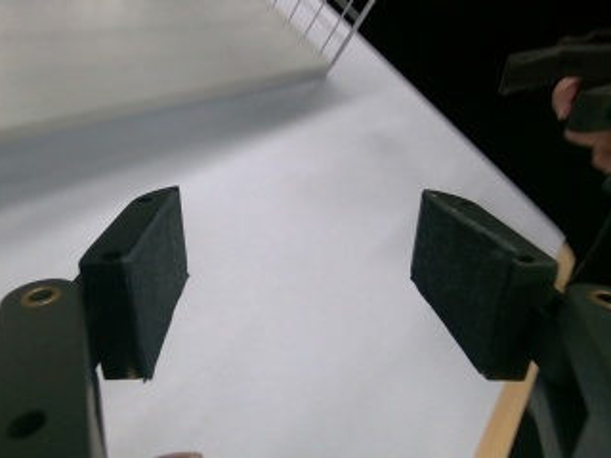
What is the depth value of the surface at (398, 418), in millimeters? ~239 mm.
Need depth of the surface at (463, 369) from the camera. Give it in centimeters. ~29.0 cm.
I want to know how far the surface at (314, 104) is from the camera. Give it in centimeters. ~39.2 cm.
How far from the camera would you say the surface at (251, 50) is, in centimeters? ~37.4 cm.
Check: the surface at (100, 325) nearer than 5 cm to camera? No.
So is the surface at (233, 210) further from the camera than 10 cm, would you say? Yes.
